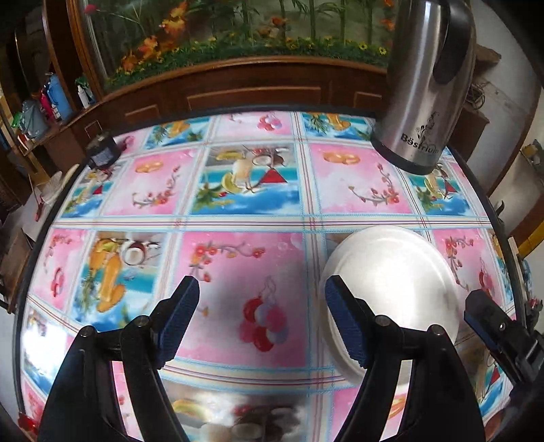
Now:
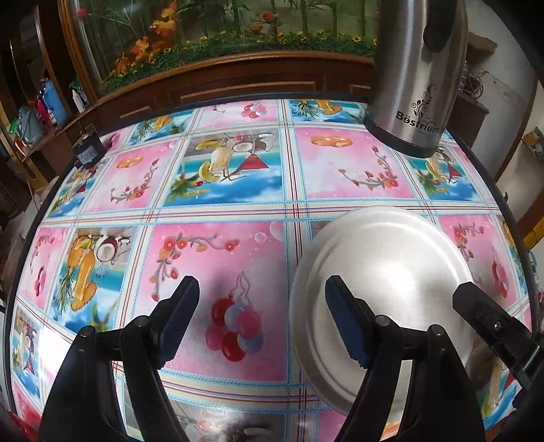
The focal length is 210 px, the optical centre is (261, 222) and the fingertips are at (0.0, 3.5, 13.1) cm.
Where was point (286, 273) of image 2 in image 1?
[306, 277]
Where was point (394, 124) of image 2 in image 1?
[399, 145]
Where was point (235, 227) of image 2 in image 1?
[260, 237]
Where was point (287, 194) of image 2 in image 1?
[304, 208]
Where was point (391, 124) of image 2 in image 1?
[396, 145]
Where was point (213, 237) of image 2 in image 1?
[241, 245]
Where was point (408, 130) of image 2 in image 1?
[411, 151]
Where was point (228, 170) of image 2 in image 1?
[250, 182]
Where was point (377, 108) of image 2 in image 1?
[384, 129]
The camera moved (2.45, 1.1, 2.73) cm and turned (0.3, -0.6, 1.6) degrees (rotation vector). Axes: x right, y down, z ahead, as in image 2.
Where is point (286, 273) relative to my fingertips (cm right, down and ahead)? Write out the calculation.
Same point in image 1: (306, 277)
Lens distortion: too large to triangulate
Estimated depth ≈ 15.1 cm
Right of the camera = (x − centre x) × depth / focal length = (286 − 261) × 15.1 / 210 = 1.8 cm
Down from the camera = (y − centre y) × depth / focal length = (273 − 222) × 15.1 / 210 = 3.7 cm
Offset = (right, down, depth) − fingertips = (1.8, 3.7, 15.1) − (0.0, 3.5, 13.1) = (1.8, 0.2, 2.0) cm
Between the fingers? no
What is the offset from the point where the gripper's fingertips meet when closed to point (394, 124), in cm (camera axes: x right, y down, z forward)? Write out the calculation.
Same point in image 1: (399, 145)
Lens distortion: too large to triangulate
Estimated depth ≈ 20.4 cm
Right of the camera ≈ 16.8 cm
Down from the camera ≈ -12.4 cm
Offset = (right, down, depth) − fingertips = (16.8, -12.4, 20.4) − (0.0, 3.5, 13.1) = (16.8, -15.9, 7.3) cm
Between the fingers? no
